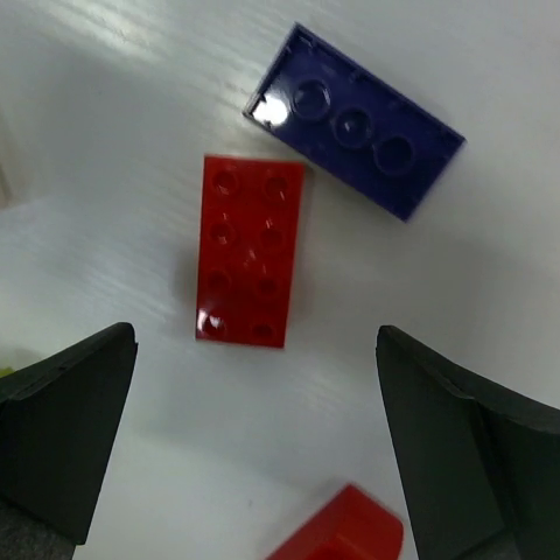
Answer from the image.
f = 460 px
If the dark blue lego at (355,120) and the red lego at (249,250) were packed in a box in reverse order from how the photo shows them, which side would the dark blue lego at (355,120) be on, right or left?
Left
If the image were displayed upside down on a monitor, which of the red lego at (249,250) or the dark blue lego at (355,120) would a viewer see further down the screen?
The dark blue lego
